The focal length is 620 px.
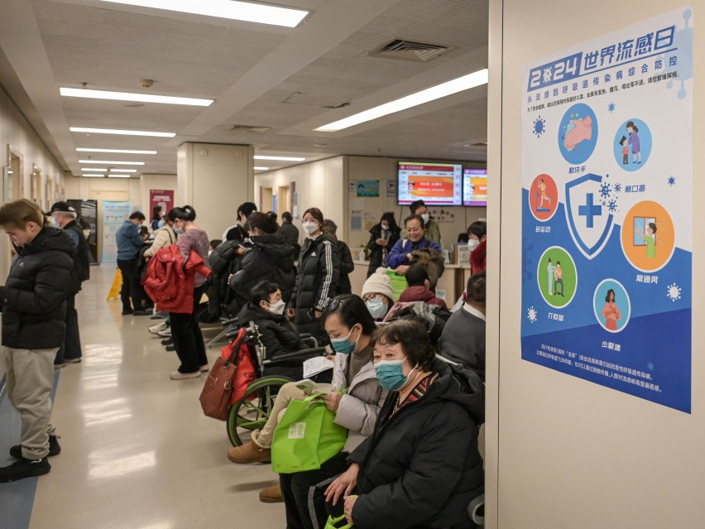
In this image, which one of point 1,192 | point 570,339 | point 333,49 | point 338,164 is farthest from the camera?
point 338,164

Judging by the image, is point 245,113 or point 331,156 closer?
point 245,113

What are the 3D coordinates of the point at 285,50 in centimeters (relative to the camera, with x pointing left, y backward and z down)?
(47, -429, -149)

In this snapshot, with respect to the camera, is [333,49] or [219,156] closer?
[333,49]

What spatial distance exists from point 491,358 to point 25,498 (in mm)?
2673

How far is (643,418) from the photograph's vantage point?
149 cm

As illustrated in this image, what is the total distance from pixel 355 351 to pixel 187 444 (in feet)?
5.71

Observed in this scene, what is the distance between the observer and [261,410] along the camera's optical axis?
3.85 m

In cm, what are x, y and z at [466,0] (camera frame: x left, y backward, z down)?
(-61, -327, -140)

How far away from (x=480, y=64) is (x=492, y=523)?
3582mm

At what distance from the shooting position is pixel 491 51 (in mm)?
1993

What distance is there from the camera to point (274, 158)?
12.7m

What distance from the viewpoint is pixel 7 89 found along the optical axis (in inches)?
252

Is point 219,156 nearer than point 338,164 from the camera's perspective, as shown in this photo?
Yes

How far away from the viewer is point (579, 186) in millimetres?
1646

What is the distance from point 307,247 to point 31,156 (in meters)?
5.69

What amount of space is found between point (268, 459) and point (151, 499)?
701 mm

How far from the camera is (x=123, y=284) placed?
9122 millimetres

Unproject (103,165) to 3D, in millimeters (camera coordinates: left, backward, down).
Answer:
(6327, -15797, -2499)

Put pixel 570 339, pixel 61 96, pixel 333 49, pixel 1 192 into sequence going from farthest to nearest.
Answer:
1. pixel 61 96
2. pixel 1 192
3. pixel 333 49
4. pixel 570 339

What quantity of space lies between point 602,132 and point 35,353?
3133 mm

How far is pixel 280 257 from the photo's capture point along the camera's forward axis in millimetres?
5499

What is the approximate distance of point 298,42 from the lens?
4102 mm
